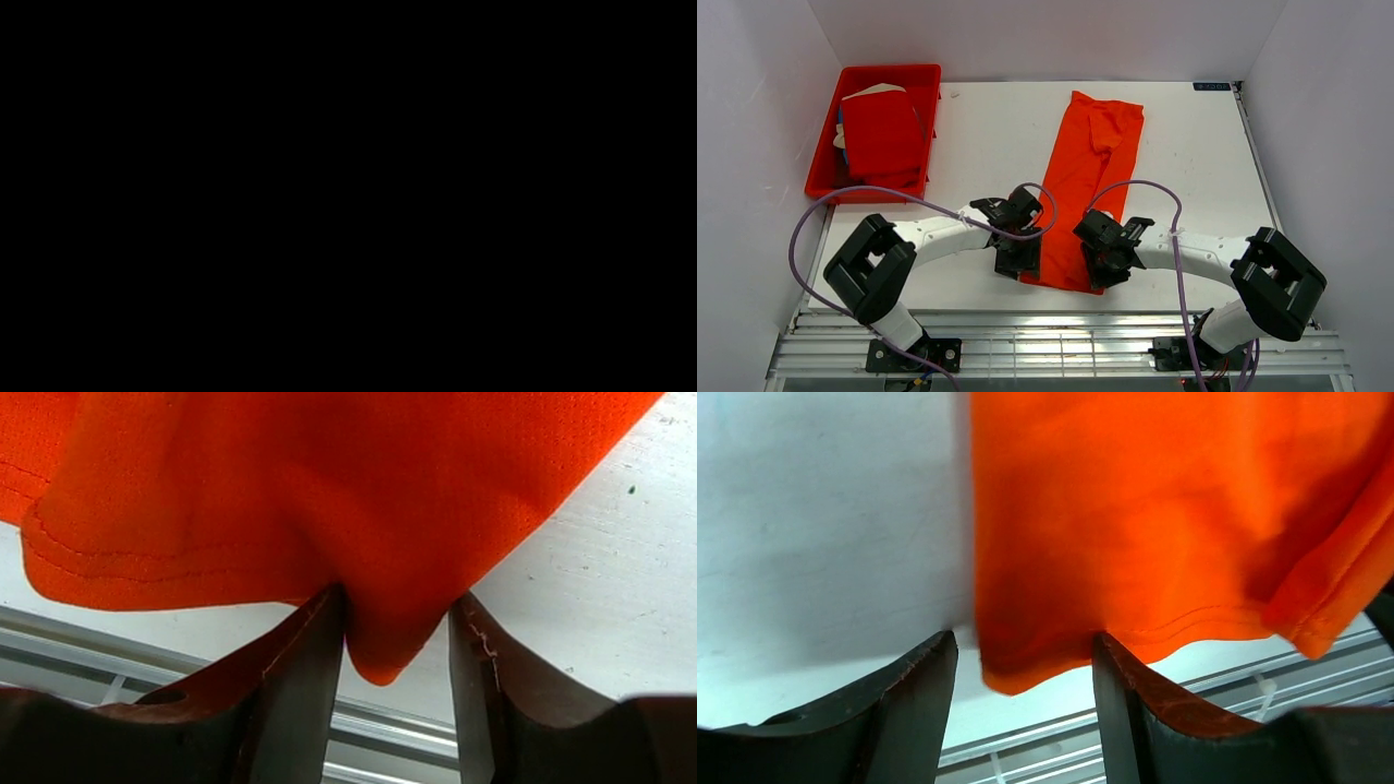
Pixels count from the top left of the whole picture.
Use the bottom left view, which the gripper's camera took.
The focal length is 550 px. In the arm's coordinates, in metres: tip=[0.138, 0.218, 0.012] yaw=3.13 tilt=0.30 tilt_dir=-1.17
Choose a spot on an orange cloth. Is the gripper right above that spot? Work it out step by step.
Orange cloth: at (390, 642)
Going straight down, the gripper lands at: (395, 599)
Gap right in the image ≈ -0.001 m
Gap up in the image ≈ -0.010 m
Image right, in the arm's axes = (cos(yaw), sin(yaw)) = (cos(3.13), sin(3.13)) = (-1.000, 0.012)
Image up, in the arm's axes = (-sin(yaw), cos(yaw)) = (-0.012, -1.000)
Move = gap right × image right + gap up × image up = -0.001 × (-1.000, 0.012) + (-0.010) × (-0.012, -1.000) = (0.001, 0.010) m
Target = tip + move = (0.138, 0.218) + (0.001, 0.010) = (0.139, 0.228) m
Distance to move = √(0.001² + 0.010²) = 0.010 m
Lined up (within 0.02 m)? 0.010 < 0.02, so yes
